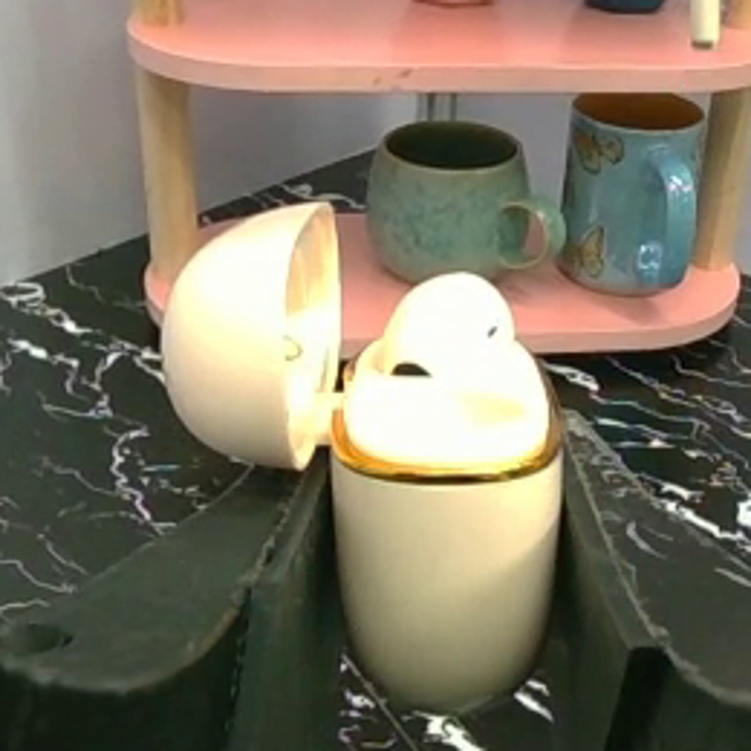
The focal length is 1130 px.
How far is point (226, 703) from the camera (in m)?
0.06
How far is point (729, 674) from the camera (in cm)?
6.5
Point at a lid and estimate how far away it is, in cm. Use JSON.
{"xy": [252, 333], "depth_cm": 9.9}
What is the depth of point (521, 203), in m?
0.69
